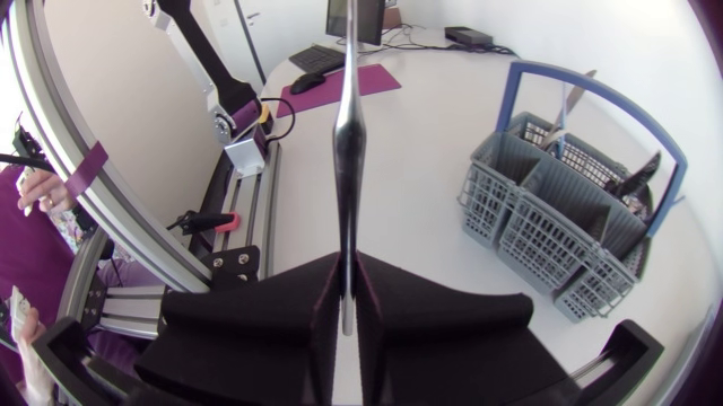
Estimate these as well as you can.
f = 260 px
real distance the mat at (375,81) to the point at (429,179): 44.3 cm.
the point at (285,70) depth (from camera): 100.6 cm.
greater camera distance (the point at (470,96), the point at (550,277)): The point at (470,96).
